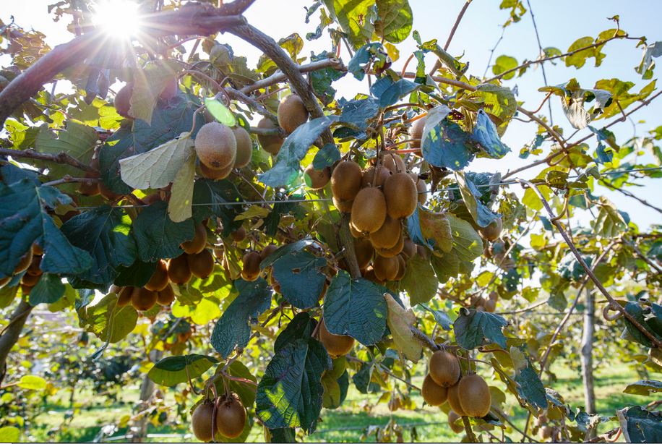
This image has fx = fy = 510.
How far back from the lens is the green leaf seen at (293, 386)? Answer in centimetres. 71.8 cm
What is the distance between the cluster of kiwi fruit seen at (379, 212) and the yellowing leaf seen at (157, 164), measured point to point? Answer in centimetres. 28.8 cm
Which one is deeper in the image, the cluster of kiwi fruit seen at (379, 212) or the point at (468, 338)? the point at (468, 338)
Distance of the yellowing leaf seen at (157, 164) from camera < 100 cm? yes
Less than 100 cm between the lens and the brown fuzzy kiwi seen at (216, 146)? yes
